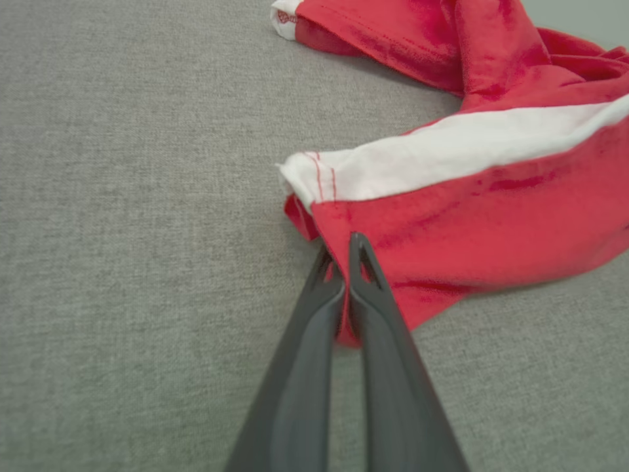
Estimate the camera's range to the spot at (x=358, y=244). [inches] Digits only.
4
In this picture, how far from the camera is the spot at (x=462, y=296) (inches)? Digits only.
5
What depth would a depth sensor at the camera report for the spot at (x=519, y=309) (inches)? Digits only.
5
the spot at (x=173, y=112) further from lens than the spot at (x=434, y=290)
yes
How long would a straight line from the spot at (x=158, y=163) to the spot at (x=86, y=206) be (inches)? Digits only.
1
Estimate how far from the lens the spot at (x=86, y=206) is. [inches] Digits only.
5
